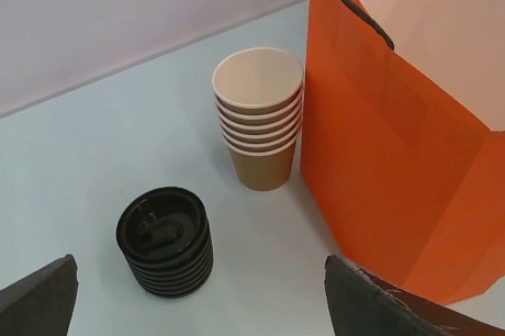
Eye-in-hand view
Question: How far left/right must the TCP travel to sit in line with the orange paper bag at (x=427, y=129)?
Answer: Right: 12.8 centimetres.

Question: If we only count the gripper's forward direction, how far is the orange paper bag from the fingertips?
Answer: Around 10.9 centimetres.

